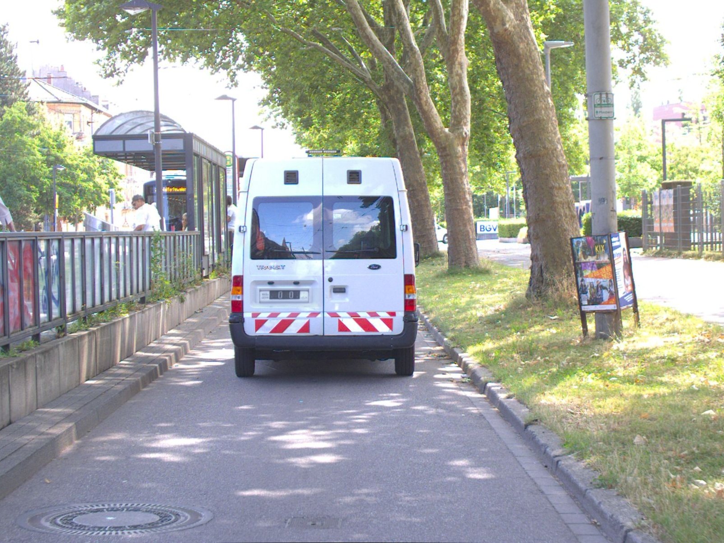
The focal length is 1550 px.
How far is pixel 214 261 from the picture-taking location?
1106 inches

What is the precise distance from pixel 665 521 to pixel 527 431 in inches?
174

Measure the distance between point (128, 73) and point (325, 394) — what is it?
37.4m

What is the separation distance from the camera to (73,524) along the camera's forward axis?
8.10 metres

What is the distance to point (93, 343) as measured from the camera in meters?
14.3

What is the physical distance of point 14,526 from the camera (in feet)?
26.4

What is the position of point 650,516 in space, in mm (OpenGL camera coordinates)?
(1465, -1237, -7900)

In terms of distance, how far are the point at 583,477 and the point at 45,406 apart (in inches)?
184

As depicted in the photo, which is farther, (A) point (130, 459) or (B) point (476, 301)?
(B) point (476, 301)

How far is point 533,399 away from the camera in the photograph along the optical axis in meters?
13.1

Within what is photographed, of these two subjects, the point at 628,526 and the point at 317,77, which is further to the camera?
the point at 317,77

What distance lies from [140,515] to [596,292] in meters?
10.4

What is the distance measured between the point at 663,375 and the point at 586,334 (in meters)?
4.30

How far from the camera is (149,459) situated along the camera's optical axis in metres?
10.5

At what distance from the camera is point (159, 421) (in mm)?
12577

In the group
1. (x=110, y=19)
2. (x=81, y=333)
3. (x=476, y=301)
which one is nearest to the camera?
(x=81, y=333)

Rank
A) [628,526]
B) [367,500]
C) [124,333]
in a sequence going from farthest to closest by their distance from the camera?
[124,333] → [367,500] → [628,526]

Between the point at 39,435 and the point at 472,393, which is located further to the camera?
the point at 472,393

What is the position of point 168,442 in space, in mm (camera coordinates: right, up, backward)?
(-1408, -1236, -11241)

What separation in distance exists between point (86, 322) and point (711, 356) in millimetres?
6182

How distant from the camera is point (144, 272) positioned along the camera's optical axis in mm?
18971

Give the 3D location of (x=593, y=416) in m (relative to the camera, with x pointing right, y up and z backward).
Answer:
(1.76, -1.10, -11.82)

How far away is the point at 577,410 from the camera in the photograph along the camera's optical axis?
12.0 metres
